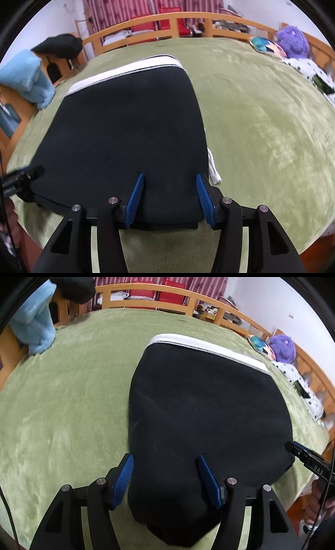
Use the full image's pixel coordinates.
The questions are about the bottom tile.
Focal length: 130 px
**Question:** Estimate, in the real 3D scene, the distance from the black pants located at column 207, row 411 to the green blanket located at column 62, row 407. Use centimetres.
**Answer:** 22.5 cm

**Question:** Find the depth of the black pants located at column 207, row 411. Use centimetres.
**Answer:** 16.3 cm

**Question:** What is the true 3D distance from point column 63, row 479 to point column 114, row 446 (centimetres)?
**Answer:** 8.3 cm

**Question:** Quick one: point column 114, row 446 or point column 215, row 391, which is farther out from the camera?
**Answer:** Point column 215, row 391

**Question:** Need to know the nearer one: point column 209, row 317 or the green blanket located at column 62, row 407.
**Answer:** The green blanket located at column 62, row 407

